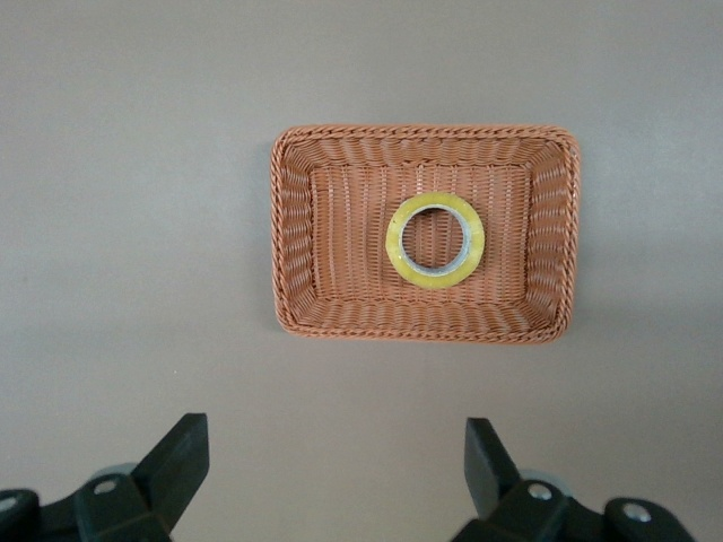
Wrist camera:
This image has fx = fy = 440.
(1) Need to know how much deeper the point at x=339, y=351 is than the point at x=508, y=145. Use centimeters. Return JSON.
Solution: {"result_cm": 8.8}
